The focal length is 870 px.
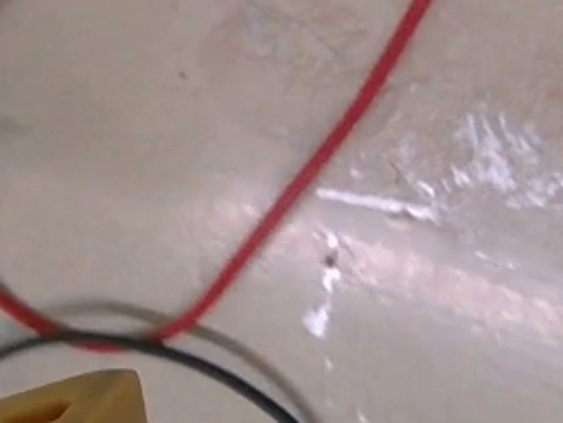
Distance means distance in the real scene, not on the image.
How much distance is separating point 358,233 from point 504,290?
33mm

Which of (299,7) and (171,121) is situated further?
(171,121)

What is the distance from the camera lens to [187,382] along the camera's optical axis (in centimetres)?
22.0

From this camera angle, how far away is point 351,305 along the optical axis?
0.631ft

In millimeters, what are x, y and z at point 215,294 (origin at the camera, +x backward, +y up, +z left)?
(-206, -19, 15)

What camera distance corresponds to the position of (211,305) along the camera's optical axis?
20.9 cm

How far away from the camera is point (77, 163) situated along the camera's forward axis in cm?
21.2

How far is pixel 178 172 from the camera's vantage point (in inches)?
7.89

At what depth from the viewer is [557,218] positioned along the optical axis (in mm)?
165

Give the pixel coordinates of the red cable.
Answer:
(301, 185)

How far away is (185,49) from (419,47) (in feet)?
0.175

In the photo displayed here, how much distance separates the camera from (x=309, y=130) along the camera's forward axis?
18.2 centimetres

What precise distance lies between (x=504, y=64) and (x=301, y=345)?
8.1cm

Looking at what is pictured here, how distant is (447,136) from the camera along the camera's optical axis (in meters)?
0.169

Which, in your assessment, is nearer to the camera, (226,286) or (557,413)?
(557,413)

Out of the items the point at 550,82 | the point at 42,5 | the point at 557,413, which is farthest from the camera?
the point at 42,5

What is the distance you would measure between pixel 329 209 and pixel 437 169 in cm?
2.6

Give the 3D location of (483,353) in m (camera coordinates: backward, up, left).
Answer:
(-0.182, -0.029, -0.042)
